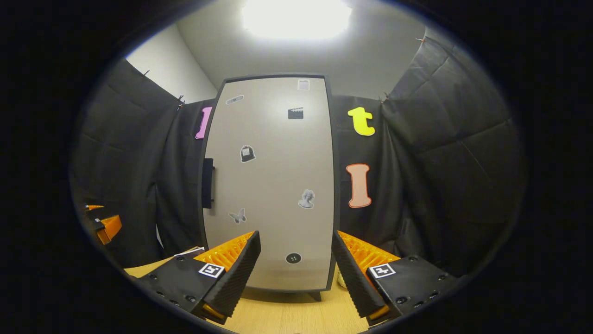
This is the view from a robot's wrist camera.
Who's closer to the camera, the spot at 288,183 or the spot at 363,136? Answer: spot at 288,183
What's the spatial distance between the spot at 337,150 and the spot at 366,134 (metres)? Round it. Answer: 0.77
Please tell me the depth of the spot at 337,150 as seen from the camera. I need it in metres. Round it. Answer: 0.37
What is the Euclidean distance between the spot at 381,161 and the spot at 288,183 (metres)? Round it. Answer: 0.72
